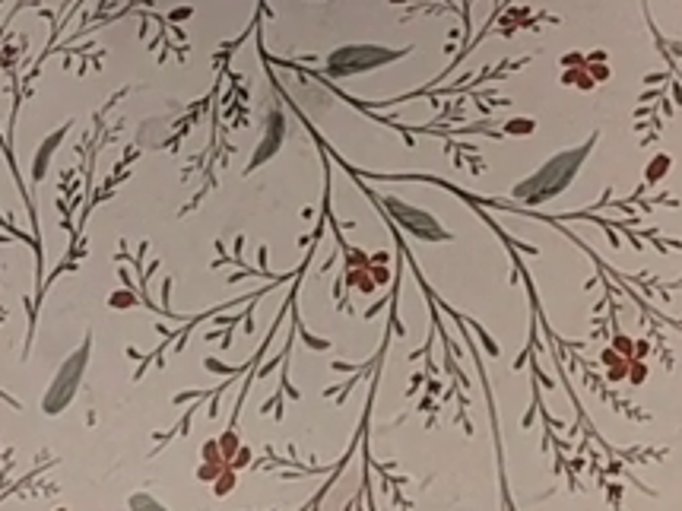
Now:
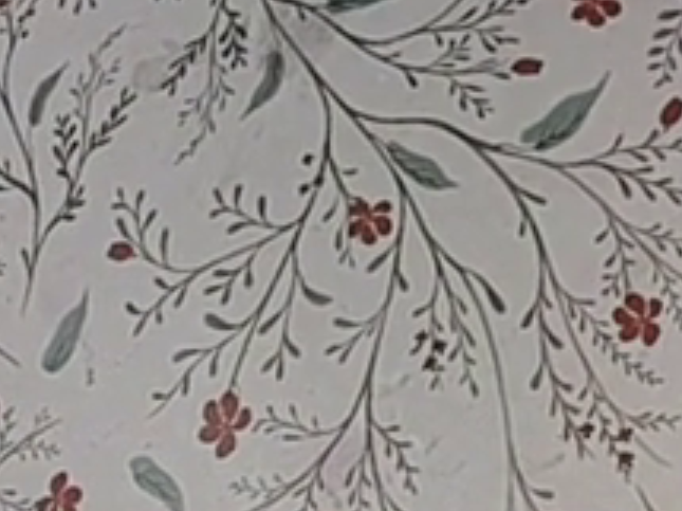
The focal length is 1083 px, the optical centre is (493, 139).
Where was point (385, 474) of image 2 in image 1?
[381, 508]
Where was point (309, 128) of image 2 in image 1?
[308, 183]
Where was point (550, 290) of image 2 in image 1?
[541, 333]
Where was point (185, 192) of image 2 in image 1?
[187, 243]
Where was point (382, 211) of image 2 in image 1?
[379, 261]
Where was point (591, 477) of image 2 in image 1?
[582, 508]
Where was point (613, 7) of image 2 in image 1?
[601, 71]
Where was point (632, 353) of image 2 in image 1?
[620, 392]
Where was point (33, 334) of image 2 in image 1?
[34, 378]
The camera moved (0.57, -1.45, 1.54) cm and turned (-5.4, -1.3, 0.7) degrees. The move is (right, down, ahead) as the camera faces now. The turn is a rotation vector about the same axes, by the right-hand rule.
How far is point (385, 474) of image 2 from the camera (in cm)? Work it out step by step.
In image 1: (381, 508)
Lens distortion: too large to triangulate
Estimated depth ≈ 27.7 cm
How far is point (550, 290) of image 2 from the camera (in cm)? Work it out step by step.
In image 1: (541, 333)
Lens distortion: small
Without the rotation = (541, 333) rotated by (5.4, 1.3, -0.7) degrees = (567, 229)
Shift in y = 229 − 290 = -61 px
Pixels from centre = 229 − 139 = 90 px
Depth = (focal length × move down − pixels from centre × move ahead) ÷ shift = (1083 × (-1.45) − 90 × 1.54) ÷ (-61) = (-1570.35 − 138.6) ÷ (-61) = -1708.95 ÷ (-61) = 28.0 cm
